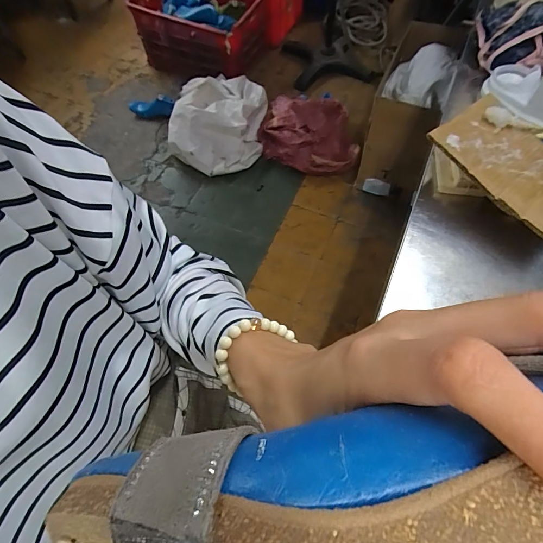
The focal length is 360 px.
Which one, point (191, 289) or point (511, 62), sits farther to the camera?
point (511, 62)

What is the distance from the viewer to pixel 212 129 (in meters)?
1.554

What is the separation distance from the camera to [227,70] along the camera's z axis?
1.773 metres

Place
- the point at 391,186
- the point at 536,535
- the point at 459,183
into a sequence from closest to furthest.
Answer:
1. the point at 536,535
2. the point at 459,183
3. the point at 391,186

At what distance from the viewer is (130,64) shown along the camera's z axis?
1.958m

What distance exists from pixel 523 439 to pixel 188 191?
64.95 inches

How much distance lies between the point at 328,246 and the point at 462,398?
52.68 inches

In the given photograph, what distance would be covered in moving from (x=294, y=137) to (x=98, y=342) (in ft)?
4.925

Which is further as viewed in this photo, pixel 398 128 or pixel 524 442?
pixel 398 128

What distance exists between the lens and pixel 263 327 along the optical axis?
9.21 inches

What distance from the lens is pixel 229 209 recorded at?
156.1 centimetres

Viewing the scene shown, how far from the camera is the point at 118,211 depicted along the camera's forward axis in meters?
0.234

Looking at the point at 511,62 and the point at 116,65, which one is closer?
the point at 511,62

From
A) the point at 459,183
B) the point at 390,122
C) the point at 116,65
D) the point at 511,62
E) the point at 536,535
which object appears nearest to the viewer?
the point at 536,535

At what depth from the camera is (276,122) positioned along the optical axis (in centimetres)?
163.5

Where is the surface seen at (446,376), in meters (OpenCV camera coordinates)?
(0.042, 0.025, 0.086)

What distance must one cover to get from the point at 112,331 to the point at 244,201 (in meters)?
1.354

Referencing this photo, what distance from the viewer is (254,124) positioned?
1642 mm

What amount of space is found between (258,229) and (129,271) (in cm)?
127.5

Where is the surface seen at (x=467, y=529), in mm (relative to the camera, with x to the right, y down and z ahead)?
(40, 52, 72)

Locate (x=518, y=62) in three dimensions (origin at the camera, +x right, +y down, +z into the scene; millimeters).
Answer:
(423, -359, 616)

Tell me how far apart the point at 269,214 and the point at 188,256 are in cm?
123.3

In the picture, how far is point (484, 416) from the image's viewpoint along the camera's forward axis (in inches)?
3.19
